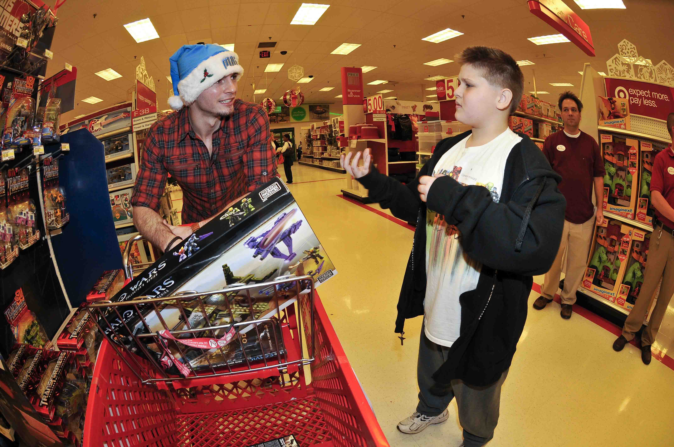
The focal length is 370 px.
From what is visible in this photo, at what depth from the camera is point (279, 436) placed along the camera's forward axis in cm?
101

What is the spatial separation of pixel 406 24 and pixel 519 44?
3.93 m

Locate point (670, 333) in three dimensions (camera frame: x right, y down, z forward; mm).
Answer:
(2477, 818, 2758)

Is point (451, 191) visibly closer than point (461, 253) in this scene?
Yes

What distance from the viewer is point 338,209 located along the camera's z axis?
24.7 ft

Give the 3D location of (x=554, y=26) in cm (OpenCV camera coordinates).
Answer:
(230, -209, 394)

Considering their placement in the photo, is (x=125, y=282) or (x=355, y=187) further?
(x=355, y=187)

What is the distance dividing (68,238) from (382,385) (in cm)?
184

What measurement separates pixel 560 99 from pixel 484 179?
243 cm

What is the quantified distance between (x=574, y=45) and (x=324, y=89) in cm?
1161

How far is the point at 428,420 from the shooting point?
1859mm

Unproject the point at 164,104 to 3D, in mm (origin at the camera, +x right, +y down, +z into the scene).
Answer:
(-8459, -5854, 18219)

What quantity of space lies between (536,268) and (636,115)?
8.13 feet

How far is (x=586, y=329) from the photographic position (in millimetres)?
2781

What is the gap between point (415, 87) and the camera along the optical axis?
778 inches

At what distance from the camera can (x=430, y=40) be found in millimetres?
10984

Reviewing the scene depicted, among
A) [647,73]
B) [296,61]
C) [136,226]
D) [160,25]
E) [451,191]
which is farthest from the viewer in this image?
[296,61]

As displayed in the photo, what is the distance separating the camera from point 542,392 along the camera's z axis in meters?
2.12

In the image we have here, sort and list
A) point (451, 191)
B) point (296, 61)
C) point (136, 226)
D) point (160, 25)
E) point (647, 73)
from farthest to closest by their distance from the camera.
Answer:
point (296, 61) > point (160, 25) > point (647, 73) > point (136, 226) > point (451, 191)

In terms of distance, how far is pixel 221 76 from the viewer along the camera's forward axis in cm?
141

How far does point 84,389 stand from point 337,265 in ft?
9.86

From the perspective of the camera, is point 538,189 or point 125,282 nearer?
point 538,189

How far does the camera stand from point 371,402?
2.22 metres
